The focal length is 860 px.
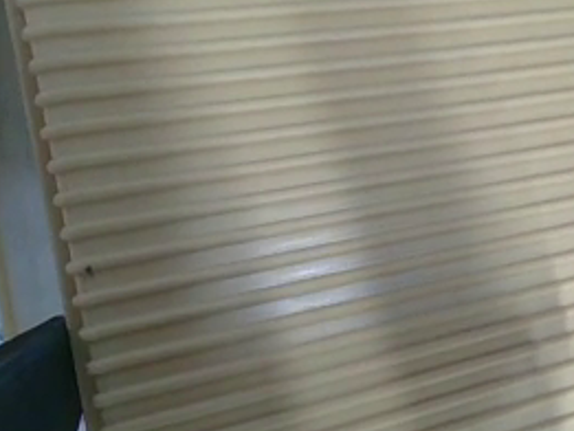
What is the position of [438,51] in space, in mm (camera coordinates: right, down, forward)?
(27, -29, 151)

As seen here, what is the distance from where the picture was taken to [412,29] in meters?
0.15

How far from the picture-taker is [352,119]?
0.15m

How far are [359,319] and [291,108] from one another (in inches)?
1.46

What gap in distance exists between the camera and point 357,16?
0.15m

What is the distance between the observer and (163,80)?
13.9 centimetres

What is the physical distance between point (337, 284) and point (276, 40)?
0.139 ft

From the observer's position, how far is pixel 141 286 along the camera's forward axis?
0.441 feet

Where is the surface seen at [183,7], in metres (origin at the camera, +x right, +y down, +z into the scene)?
(-0.017, -0.034, 0.142)

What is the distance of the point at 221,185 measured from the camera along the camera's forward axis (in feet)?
0.46

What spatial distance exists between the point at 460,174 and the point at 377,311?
0.03 metres

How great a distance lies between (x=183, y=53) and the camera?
14.1 cm

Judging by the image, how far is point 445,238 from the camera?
146 millimetres

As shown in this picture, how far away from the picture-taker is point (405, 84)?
0.15 metres

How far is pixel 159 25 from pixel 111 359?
0.05 m

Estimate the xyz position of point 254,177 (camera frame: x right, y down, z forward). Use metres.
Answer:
(-0.005, -0.006, 0.141)

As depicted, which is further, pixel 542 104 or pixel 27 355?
pixel 542 104

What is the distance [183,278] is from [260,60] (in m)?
0.04

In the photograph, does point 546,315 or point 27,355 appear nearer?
point 27,355

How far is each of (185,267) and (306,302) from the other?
2.0cm
